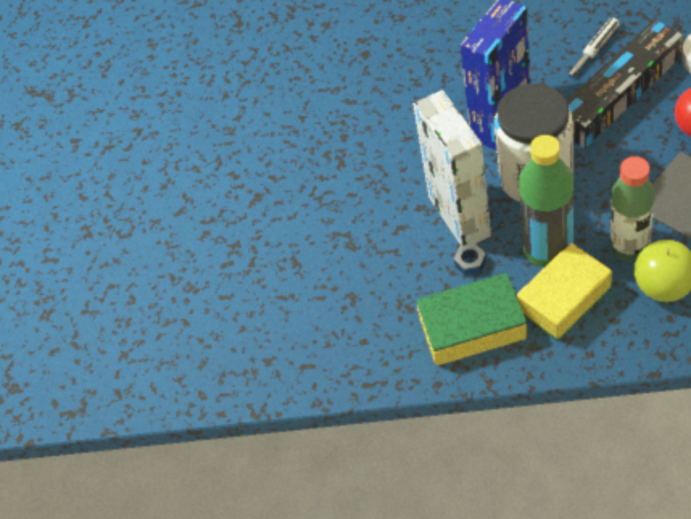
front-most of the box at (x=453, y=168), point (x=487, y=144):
the box at (x=453, y=168)
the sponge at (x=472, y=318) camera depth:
1.33 meters
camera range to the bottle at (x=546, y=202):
1.29 meters
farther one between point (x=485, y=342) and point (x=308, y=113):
point (x=308, y=113)
